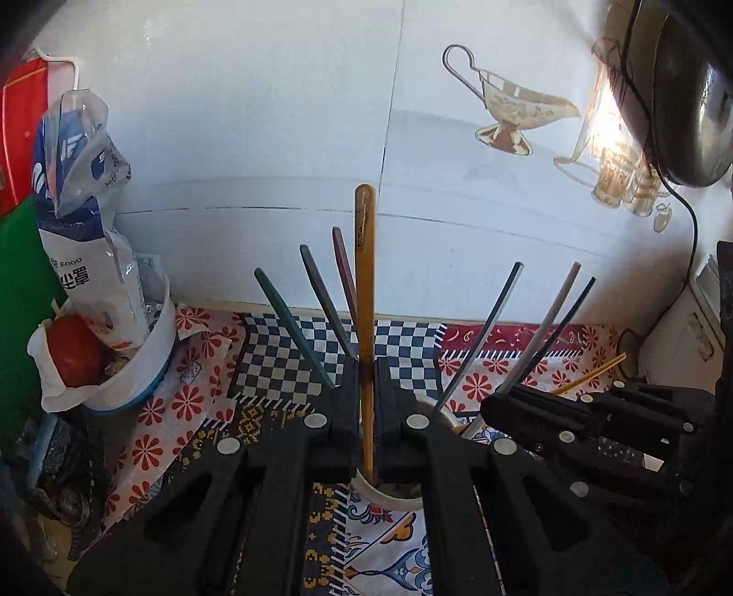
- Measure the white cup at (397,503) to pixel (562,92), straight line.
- 0.339 m.
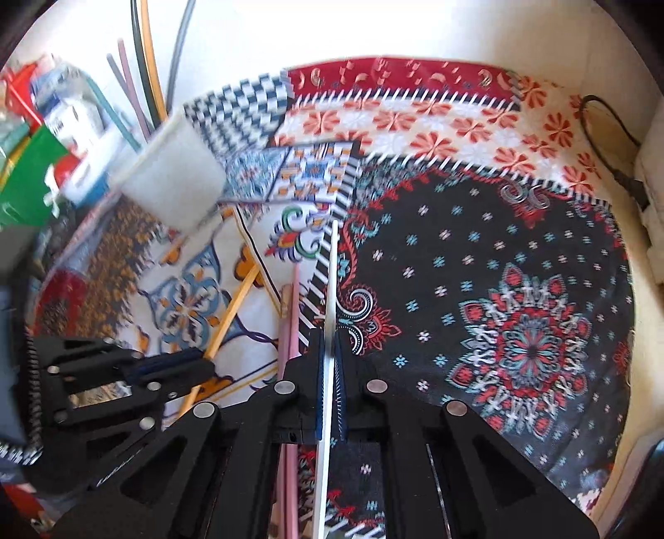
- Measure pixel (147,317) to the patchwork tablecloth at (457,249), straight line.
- 0.257 m.
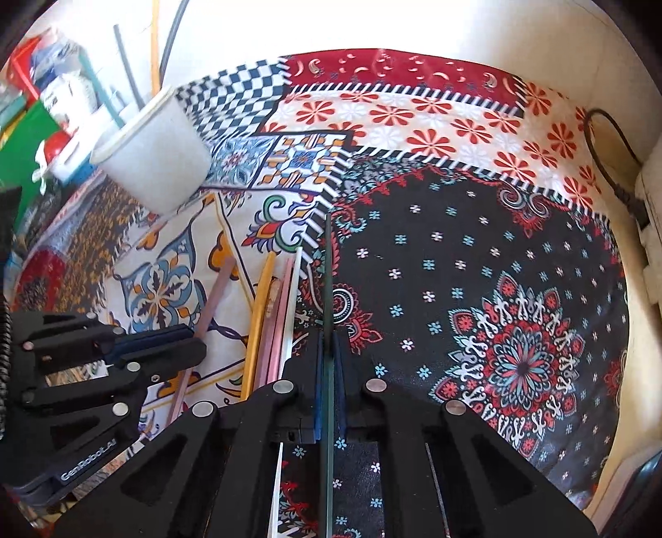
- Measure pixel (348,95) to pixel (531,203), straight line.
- 0.199 m.
